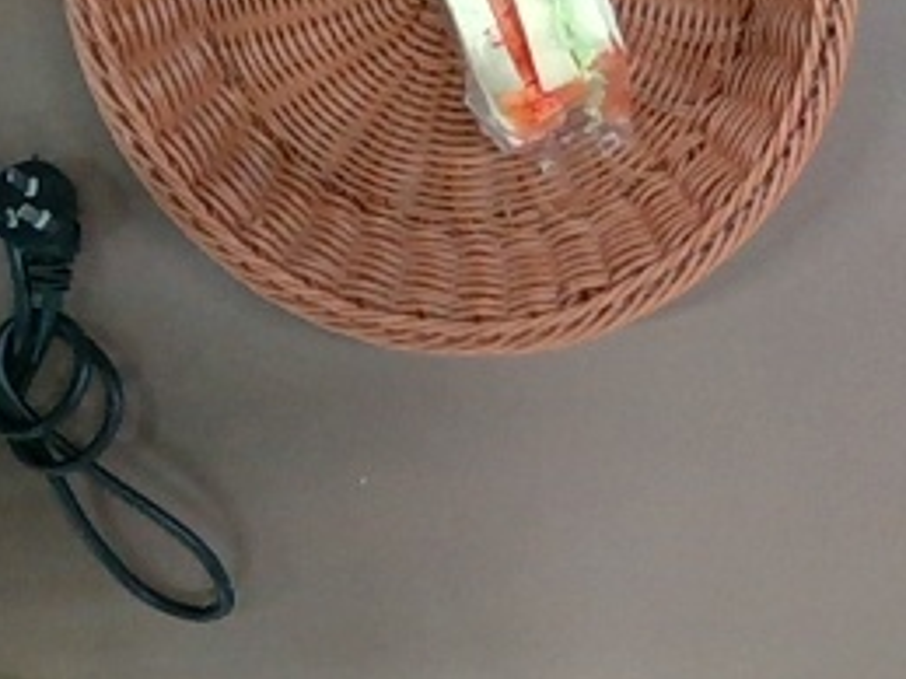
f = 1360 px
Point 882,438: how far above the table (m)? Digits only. 0.000
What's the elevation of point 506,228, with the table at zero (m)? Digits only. 0.017
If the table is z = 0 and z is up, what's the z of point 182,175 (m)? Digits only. 0.050
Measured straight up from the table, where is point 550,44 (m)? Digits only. 0.115
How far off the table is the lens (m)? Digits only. 0.559
